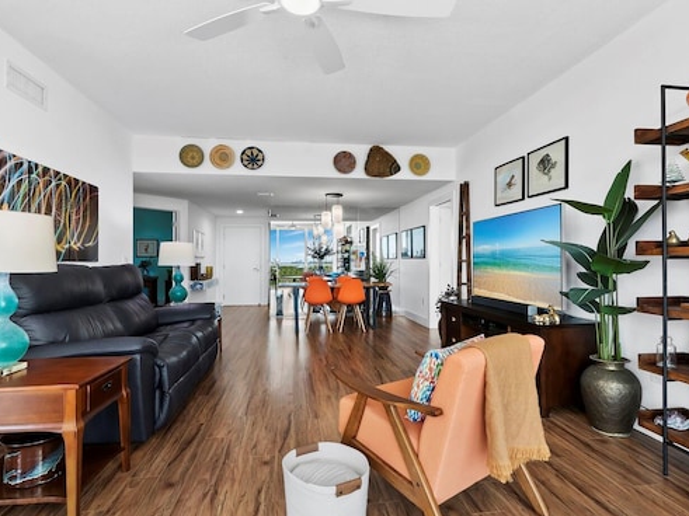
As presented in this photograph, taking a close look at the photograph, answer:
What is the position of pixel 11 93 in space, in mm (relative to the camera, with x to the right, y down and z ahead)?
(-2287, -1138, 2790)

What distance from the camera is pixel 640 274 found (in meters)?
2.59

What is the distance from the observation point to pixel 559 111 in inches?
130

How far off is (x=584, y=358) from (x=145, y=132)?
504cm

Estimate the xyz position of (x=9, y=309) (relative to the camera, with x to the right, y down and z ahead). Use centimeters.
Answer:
(-152, 23, 187)

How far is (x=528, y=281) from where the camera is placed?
3588 mm

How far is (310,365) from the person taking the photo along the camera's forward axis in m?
4.21

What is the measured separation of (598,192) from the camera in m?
2.90

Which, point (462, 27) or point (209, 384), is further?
point (209, 384)

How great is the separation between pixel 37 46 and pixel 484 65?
3.29 m

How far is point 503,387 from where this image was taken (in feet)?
4.78

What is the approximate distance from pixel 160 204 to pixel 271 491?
6189 millimetres

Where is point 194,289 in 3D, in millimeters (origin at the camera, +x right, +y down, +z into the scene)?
(-2888, 599, 7879)

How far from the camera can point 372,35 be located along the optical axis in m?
2.68

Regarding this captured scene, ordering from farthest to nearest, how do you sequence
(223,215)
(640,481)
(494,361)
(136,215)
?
(223,215) → (136,215) → (640,481) → (494,361)

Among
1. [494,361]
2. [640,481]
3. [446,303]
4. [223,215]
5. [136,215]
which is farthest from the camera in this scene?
[223,215]

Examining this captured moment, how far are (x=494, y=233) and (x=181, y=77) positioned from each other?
129 inches

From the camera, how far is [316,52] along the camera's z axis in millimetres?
2288

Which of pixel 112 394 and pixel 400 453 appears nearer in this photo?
pixel 400 453

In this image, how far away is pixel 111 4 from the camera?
2.37 metres

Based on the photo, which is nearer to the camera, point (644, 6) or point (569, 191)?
point (644, 6)

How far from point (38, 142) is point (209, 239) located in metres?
6.00

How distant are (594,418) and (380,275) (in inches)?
194
